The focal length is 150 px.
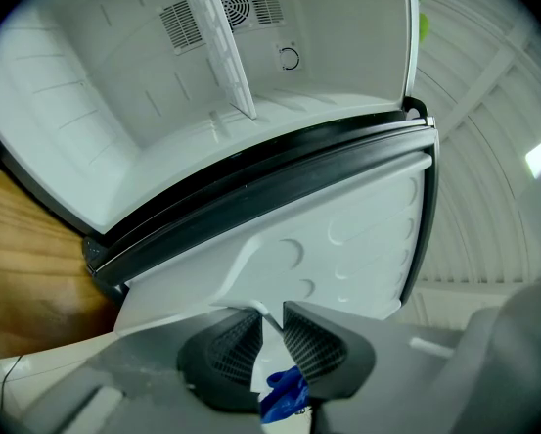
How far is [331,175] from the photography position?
4.24 inches

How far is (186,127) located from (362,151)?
0.248 meters

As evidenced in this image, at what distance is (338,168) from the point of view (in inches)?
4.20

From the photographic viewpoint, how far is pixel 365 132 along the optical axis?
109mm

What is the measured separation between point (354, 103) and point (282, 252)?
7.30 inches

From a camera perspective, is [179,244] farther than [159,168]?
No

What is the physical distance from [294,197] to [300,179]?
14 millimetres

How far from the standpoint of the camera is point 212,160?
0.413 feet

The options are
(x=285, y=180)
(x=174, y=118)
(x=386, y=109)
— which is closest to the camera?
(x=285, y=180)

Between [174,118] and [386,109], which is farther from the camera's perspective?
[174,118]

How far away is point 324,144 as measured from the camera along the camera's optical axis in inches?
4.24

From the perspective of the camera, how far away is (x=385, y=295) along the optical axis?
0.718 feet

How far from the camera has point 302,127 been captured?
0.132 metres

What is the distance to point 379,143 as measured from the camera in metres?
0.107

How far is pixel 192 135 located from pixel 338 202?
184mm

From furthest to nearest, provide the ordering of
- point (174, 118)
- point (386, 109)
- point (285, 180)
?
point (174, 118) > point (386, 109) > point (285, 180)

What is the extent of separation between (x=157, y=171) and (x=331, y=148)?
6.80 inches

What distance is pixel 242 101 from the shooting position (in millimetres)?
148

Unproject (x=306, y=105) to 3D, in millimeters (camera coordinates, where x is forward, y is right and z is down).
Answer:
(144, 40, -126)

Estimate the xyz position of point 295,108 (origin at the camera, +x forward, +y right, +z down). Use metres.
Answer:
(0.143, 0.028, -0.120)

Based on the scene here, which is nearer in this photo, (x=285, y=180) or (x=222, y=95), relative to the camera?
(x=285, y=180)

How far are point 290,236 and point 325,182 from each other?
0.185ft

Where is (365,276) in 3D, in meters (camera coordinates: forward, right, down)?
(0.181, 0.137, 0.084)
